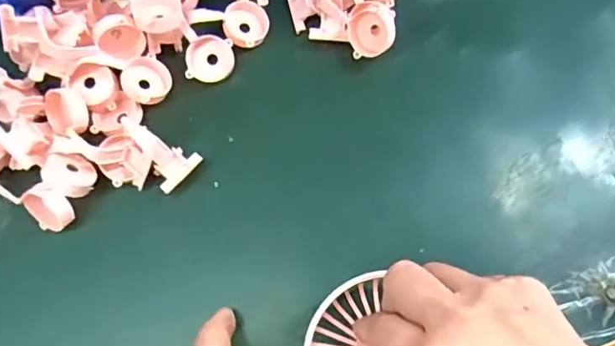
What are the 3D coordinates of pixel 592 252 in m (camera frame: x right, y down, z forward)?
(0.174, 0.049, 0.330)

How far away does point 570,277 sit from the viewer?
32.5cm

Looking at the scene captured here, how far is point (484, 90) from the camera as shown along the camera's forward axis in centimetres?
35.5

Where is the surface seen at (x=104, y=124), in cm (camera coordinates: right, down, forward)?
(-12.8, -3.0, 36.2)

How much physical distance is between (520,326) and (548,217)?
122 millimetres

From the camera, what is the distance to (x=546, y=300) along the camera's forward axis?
0.811 ft

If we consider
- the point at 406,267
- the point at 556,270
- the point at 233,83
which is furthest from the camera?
the point at 233,83

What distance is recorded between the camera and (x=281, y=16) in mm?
377

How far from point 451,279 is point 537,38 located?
0.191m

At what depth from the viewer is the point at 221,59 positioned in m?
0.366

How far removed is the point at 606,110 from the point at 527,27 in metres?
0.074

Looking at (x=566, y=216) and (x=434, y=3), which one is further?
(x=434, y=3)

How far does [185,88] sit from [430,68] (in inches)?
6.21

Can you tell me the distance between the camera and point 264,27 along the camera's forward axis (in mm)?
373

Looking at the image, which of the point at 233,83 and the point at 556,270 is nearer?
the point at 556,270

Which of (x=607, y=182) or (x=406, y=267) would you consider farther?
(x=607, y=182)

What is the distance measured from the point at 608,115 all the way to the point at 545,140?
0.043 meters

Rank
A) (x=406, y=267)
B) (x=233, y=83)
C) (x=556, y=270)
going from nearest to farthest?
(x=406, y=267) < (x=556, y=270) < (x=233, y=83)

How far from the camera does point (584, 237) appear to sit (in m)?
0.334

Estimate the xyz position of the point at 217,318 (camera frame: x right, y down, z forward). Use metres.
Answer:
(-0.047, 0.077, 0.296)

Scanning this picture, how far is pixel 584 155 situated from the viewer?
346 mm

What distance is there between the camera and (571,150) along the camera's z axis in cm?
34.6

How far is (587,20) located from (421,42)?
108 mm
